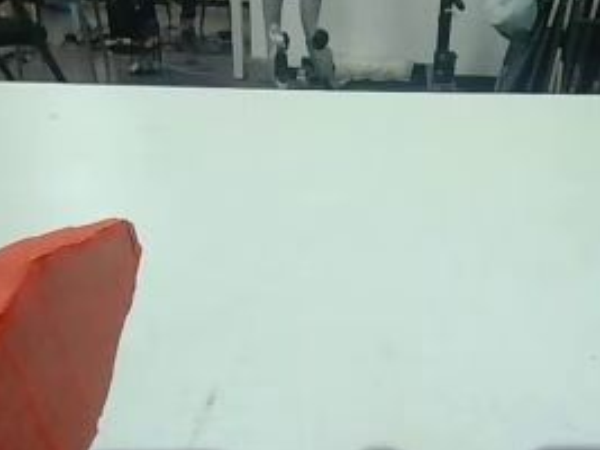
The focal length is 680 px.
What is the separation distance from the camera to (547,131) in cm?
53.9

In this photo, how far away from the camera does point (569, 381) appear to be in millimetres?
254

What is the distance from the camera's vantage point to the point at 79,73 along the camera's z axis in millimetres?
3342

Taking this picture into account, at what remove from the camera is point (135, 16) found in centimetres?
367.9

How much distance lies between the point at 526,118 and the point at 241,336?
0.384m

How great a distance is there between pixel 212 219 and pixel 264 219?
2.9 centimetres

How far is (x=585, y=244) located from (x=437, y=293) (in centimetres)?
10.2

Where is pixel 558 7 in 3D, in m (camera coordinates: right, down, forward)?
(0.808, -0.677, 2.124)

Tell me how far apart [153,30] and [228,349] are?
3.683 meters

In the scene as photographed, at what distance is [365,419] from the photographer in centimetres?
23.9

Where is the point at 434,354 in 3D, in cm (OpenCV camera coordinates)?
(5.6, 5.3, 27.3)

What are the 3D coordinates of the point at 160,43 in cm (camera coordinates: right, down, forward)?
(-70.7, -92.5, 374.7)

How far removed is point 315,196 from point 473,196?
99 mm

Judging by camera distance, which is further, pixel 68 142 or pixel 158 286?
pixel 68 142

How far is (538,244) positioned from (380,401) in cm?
16.0

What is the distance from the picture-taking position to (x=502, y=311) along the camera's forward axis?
0.985ft

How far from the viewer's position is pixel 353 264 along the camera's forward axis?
0.346 m

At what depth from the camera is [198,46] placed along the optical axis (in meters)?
3.855

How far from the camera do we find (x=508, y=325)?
0.957 ft
